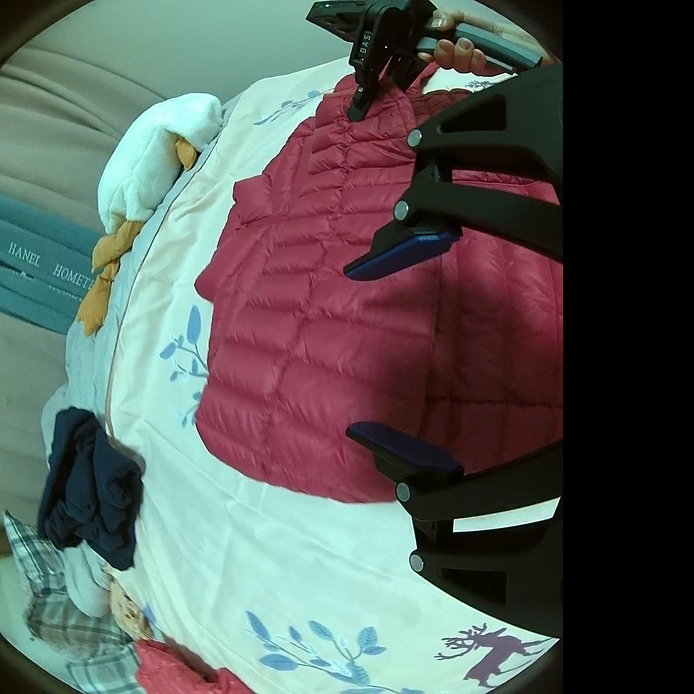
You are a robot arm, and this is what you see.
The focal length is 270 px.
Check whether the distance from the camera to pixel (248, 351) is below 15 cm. No
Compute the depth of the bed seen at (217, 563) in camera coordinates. 22.4 cm
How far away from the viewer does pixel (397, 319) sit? 15.3 cm
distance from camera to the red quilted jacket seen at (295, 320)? 19.0 cm
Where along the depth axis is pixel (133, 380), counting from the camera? 40.3 cm
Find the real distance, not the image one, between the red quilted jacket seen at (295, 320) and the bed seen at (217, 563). 27.7 cm
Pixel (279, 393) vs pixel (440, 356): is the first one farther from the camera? Yes
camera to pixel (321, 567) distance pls 16.0 cm
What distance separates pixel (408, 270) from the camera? 15.6 cm
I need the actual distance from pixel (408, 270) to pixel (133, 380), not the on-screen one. 43.0 cm
